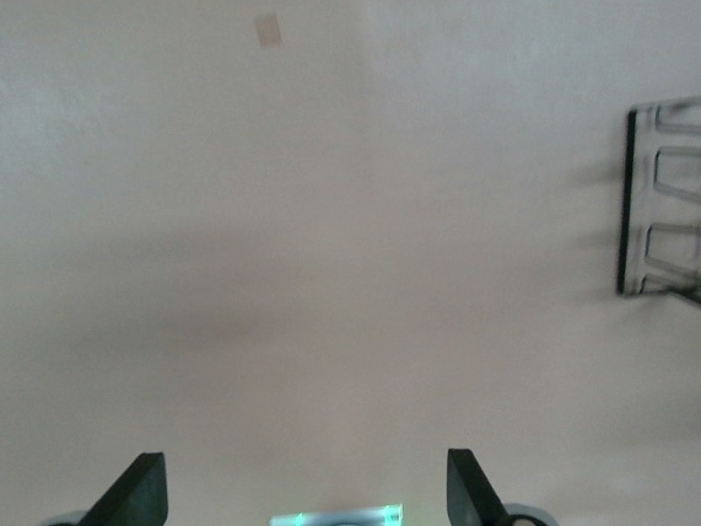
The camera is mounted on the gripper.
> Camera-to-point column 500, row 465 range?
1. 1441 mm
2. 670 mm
2.
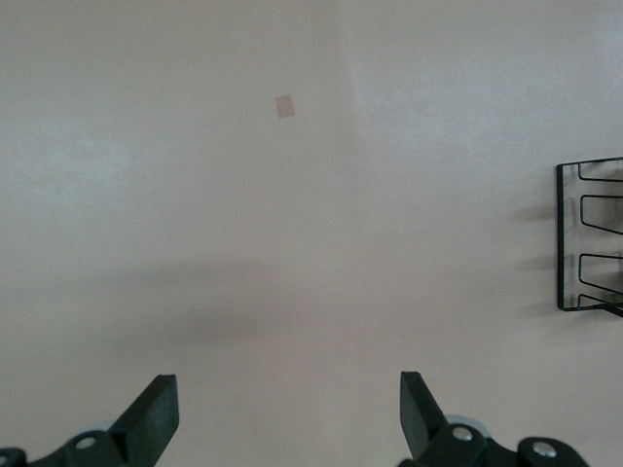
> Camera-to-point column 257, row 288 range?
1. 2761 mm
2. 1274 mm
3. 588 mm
3.
